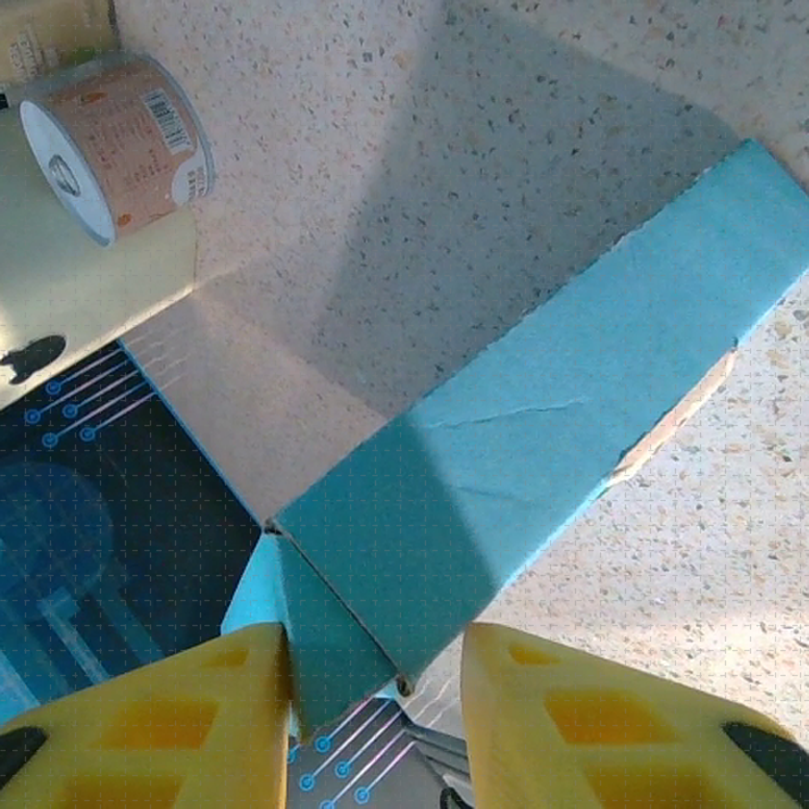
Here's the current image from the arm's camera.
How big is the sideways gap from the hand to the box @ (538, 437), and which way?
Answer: 2.5 cm right
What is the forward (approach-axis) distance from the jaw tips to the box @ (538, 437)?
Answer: 2.2 cm
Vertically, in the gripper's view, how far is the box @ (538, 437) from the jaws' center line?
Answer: 2.3 cm up
